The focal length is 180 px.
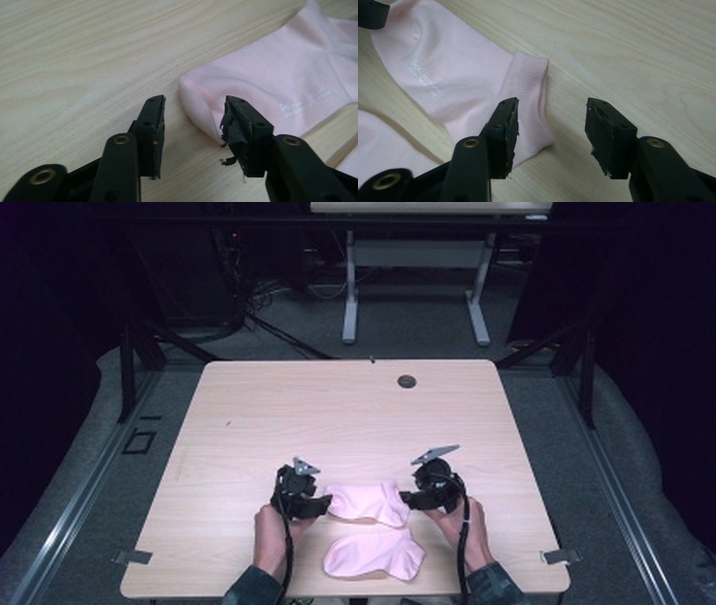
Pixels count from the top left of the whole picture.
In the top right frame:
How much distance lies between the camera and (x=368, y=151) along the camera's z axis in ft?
0.46

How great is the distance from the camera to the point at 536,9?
6.61 inches

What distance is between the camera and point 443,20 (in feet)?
0.57

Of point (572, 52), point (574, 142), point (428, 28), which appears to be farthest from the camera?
point (428, 28)

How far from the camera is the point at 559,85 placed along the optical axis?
0.14 meters

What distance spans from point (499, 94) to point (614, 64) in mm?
93

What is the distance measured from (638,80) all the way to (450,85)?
0.490ft

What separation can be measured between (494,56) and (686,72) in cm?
15.3

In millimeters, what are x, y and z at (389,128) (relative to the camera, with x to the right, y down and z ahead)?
(-115, 22, 142)

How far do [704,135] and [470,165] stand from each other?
0.15m

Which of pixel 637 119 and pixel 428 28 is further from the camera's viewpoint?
pixel 428 28

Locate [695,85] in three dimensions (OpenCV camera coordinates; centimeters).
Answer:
(11.8, -1.1, 13.6)

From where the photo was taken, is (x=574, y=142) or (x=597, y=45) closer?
(x=574, y=142)

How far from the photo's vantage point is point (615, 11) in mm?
160

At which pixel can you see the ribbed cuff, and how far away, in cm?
(528, 79), 12.5 cm

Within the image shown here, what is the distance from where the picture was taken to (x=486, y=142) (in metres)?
0.07

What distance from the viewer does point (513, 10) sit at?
17.0 centimetres

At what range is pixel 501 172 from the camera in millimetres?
72
